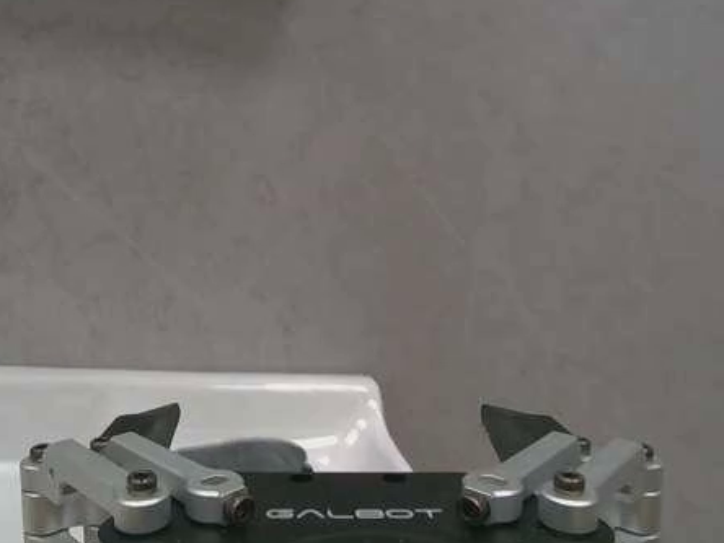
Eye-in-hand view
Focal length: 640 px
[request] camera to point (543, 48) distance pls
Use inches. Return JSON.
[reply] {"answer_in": 20.9}
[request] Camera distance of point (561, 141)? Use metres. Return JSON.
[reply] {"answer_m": 0.554}
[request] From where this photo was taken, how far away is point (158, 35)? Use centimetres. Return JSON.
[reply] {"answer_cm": 45.0}
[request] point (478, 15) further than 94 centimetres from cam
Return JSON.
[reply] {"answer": false}
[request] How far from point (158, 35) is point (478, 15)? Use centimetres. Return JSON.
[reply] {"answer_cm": 24.9}
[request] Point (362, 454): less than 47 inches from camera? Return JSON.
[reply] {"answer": true}
